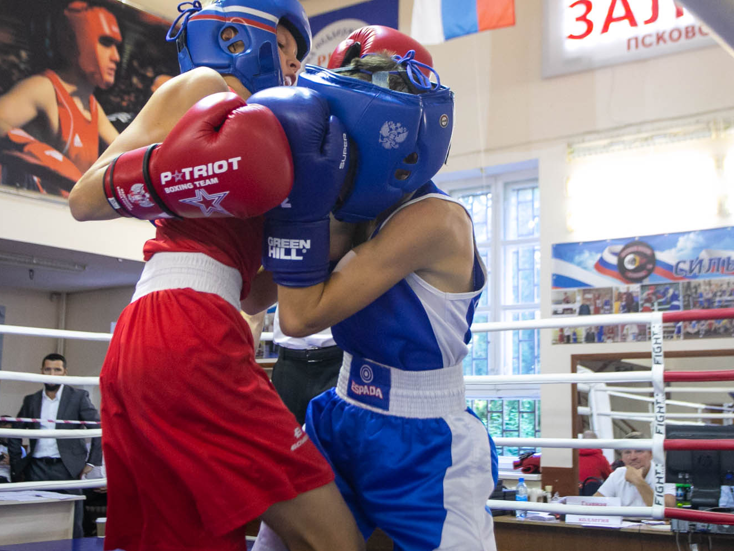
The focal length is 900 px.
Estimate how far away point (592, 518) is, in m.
4.10
